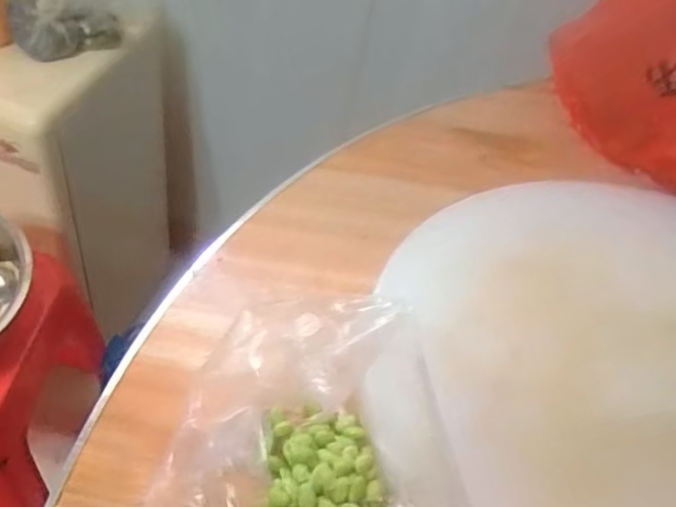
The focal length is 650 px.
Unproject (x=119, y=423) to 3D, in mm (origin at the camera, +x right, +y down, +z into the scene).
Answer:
(-146, 114, 413)

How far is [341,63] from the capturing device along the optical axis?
123.6 cm

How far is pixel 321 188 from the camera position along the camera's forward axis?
60.2cm

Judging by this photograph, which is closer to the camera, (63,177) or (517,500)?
(517,500)

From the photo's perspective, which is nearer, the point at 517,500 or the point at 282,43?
the point at 517,500

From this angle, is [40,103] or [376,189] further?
[40,103]

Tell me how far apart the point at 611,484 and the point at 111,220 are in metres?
0.771

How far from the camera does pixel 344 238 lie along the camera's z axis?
1.953ft

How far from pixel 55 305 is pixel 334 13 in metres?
0.663

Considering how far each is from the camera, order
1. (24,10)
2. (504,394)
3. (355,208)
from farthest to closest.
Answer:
1. (24,10)
2. (355,208)
3. (504,394)

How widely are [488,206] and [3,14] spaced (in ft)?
2.725

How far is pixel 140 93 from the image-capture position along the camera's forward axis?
88.8 centimetres

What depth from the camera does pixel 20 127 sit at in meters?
0.817

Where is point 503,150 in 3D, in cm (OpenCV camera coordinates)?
(15.4, -9.8, 66.3)

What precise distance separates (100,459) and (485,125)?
1.591 feet

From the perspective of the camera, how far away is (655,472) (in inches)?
17.05

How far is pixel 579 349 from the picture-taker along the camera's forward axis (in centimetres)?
47.8

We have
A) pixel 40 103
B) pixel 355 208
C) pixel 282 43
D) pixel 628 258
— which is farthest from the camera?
pixel 282 43

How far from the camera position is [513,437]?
44.1 centimetres

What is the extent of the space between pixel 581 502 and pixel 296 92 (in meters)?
1.004

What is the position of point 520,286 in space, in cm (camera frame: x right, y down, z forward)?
(13.0, 2.5, 50.2)

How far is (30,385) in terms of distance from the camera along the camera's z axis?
0.842m

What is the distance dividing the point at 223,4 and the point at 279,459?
827 millimetres
